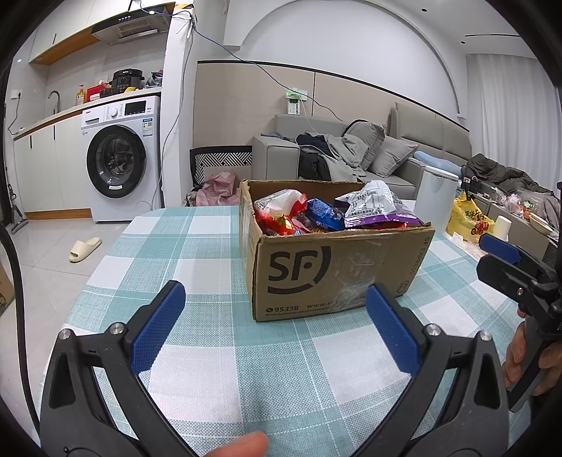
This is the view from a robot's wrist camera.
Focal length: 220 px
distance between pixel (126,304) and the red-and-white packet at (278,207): 276 millimeters.
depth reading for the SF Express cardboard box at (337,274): 253 millimeters.
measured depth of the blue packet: 292 millimeters.
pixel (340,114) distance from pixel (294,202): 2619 millimeters.
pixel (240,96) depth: 2229 millimeters.
